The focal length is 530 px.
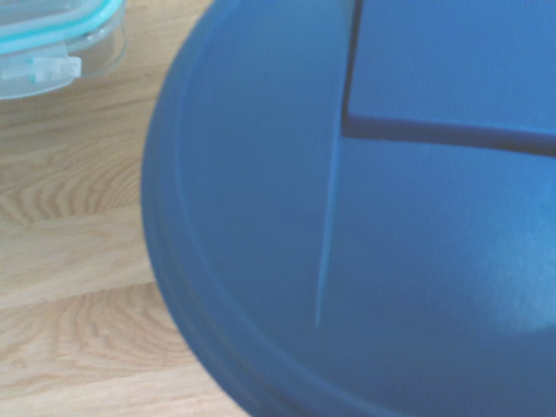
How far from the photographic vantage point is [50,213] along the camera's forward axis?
323 mm

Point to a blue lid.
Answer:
(365, 218)

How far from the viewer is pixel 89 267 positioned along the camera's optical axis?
1.022 feet

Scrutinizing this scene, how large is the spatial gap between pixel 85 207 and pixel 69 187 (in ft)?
0.06

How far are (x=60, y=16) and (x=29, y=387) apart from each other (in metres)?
0.20

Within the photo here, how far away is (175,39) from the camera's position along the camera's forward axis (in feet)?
1.21

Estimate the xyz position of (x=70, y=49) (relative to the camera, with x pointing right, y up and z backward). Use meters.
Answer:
(-0.120, 0.089, -0.307)

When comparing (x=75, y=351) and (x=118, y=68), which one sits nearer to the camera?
(x=75, y=351)

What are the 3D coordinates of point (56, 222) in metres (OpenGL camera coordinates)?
(-0.134, -0.011, -0.321)

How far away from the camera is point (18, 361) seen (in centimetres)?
29.3

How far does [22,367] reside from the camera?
0.958 feet

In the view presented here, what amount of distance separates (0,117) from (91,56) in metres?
0.07

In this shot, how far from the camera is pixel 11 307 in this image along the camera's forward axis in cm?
30.3

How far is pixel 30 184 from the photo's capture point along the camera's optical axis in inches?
12.99

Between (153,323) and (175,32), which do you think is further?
(175,32)

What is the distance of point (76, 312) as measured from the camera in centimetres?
30.2

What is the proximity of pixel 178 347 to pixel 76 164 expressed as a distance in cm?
13.3
